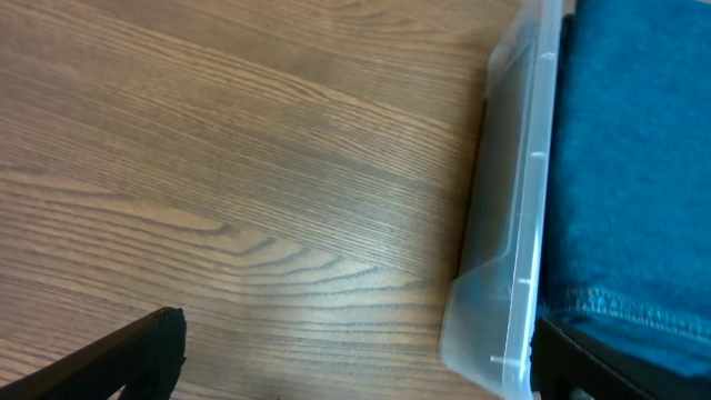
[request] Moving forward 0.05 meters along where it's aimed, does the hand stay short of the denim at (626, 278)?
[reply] yes
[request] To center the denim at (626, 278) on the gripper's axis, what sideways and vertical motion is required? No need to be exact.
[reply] 0.16 meters right, 0.06 meters down
